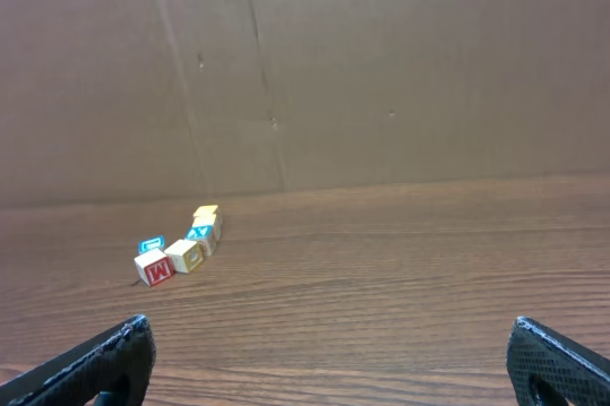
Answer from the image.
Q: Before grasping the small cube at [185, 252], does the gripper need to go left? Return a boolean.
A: True
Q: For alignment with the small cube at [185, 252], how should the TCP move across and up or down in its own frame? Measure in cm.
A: 17.7 left, 17.1 down
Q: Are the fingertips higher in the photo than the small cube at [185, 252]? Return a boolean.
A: False
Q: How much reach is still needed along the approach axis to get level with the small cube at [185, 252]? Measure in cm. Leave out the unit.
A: 30.8
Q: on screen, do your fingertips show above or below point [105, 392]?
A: Above
